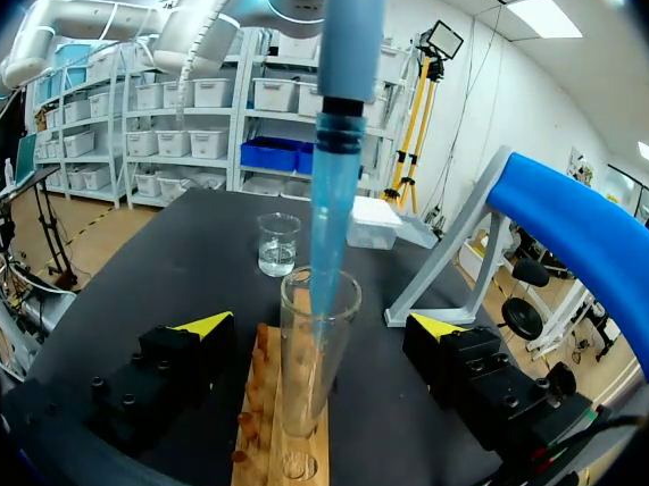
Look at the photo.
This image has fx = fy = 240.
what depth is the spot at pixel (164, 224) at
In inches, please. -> I'd say 16.7 in.
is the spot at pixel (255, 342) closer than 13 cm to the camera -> No.
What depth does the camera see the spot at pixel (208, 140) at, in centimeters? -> Around 156.4 cm.
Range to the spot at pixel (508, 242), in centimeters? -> Its depth is about 210.1 cm.
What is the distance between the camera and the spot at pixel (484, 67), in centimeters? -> It's 161.6 cm away.
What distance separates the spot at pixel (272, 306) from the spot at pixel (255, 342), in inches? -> Looks like 2.5 in.
